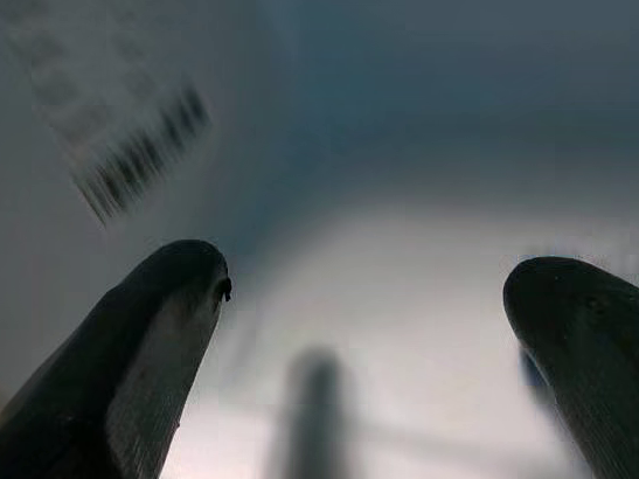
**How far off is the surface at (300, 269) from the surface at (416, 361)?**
About 54mm.

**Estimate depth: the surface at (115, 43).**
About 136mm.

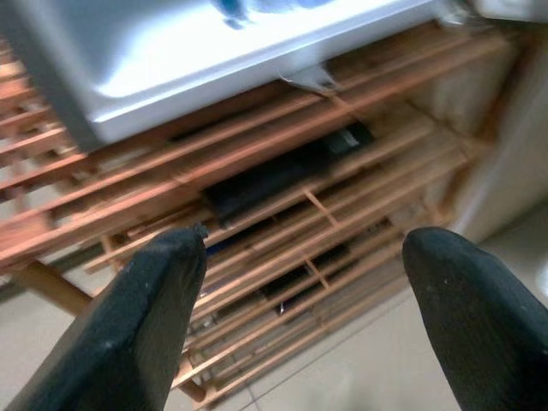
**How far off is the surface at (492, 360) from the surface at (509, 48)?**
About 372mm.

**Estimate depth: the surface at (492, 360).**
About 64mm.

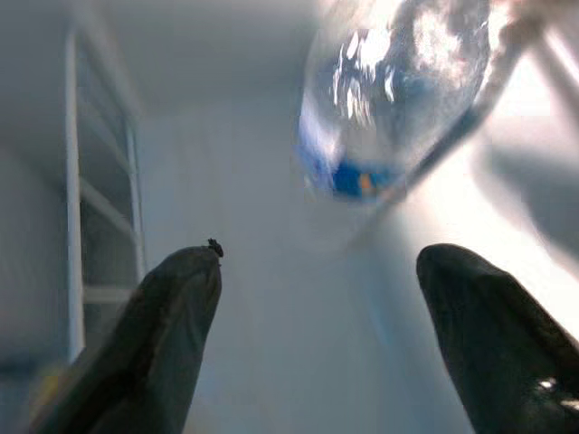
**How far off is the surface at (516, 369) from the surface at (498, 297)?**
About 13mm.

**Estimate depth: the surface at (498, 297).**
About 70mm.

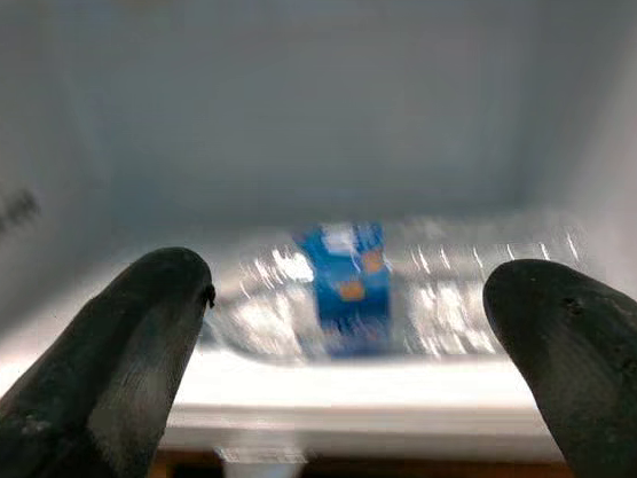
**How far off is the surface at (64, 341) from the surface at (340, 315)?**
About 187mm.

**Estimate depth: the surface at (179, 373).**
About 84mm.

